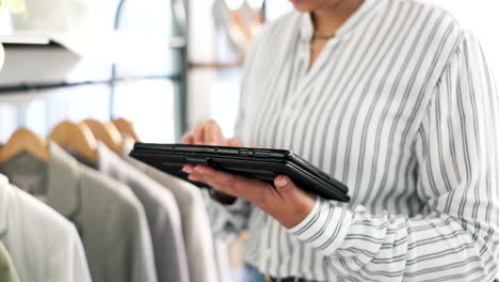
* **lens-to-black tablet located at [241, 165] distance (millimeters):** 914
* **measured depth of the surface at [343, 47] (millimeters):** 1148
* **range to the surface at [372, 75] (millimeters):** 1097
* **the surface at [311, 209]-the surface at [290, 143] closer to camera:** surface at [311, 209]
* **spatial distance the surface at [372, 75] to the black tablet located at [241, 165] (millimeters):** 282
* **Distance (the surface at [290, 143], the surface at [311, 209]) (millimeters):** 171
